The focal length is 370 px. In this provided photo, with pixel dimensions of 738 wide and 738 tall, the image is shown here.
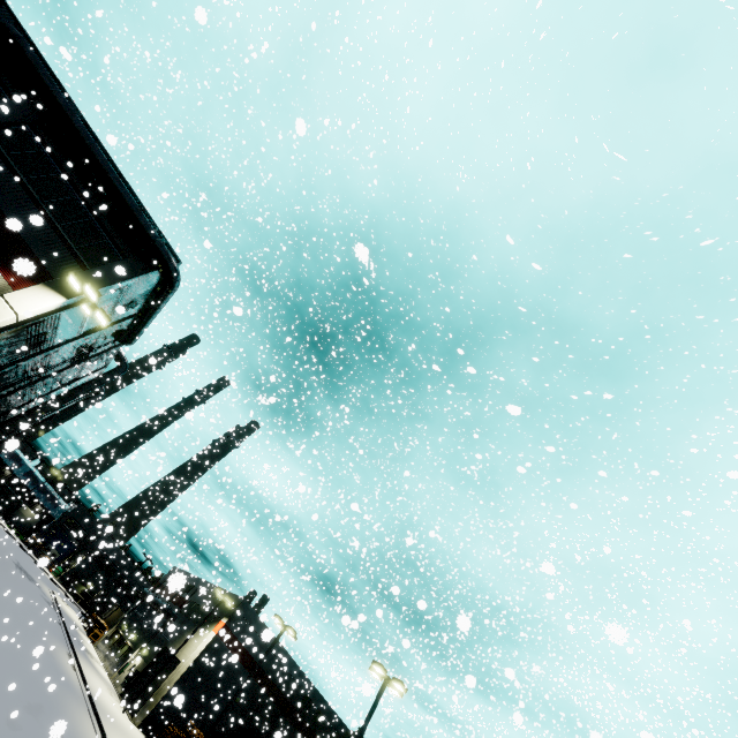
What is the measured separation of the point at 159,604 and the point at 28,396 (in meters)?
27.4

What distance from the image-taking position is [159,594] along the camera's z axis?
155 ft

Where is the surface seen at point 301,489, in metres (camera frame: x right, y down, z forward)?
(-1.36, 2.43, 7.43)

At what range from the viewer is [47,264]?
16.3 m

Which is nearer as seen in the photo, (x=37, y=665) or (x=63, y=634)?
(x=37, y=665)

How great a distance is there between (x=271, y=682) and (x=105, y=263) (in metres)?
40.2

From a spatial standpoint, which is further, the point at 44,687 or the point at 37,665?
the point at 44,687

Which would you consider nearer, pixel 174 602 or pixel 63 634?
pixel 63 634

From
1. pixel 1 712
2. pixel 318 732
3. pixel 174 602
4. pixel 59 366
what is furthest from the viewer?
pixel 174 602

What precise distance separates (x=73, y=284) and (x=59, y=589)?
7284cm

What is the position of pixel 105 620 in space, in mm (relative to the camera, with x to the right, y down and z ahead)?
(-39006, 37299, 54625)

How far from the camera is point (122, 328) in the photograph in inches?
1073

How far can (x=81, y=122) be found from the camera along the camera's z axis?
57.5 feet

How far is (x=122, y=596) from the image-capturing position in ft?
256

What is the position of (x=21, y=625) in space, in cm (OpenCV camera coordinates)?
(-2295, 1694, 2436)

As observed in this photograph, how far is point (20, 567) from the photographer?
43375mm

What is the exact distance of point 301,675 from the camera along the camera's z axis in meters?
37.9

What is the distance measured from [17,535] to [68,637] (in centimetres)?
4991

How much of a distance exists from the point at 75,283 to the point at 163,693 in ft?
111

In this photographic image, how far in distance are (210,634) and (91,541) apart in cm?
6047

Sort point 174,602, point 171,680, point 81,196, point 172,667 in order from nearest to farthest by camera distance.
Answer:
point 81,196, point 171,680, point 172,667, point 174,602

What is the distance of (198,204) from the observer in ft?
52.6

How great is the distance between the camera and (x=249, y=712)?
112 feet
